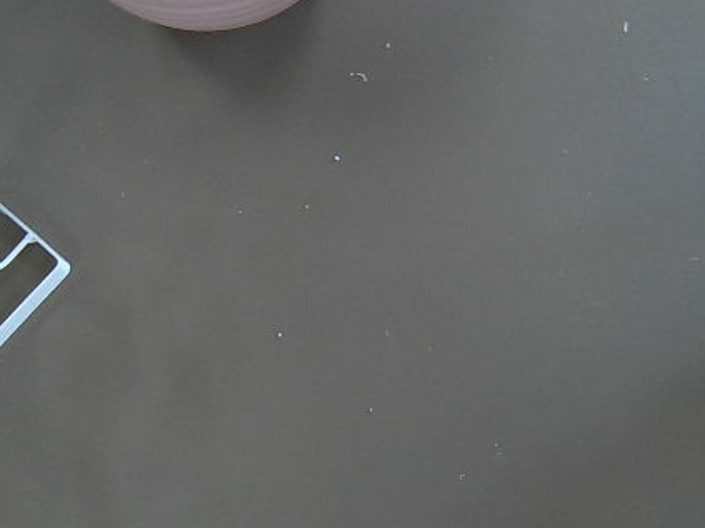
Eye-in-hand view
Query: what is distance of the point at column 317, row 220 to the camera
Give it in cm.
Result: That's 45.3 centimeters.
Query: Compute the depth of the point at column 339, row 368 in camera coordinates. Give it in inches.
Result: I'd estimate 16.9 inches.
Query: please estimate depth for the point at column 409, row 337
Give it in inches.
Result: 17.0 inches, roughly.
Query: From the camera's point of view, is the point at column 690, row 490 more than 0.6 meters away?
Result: no
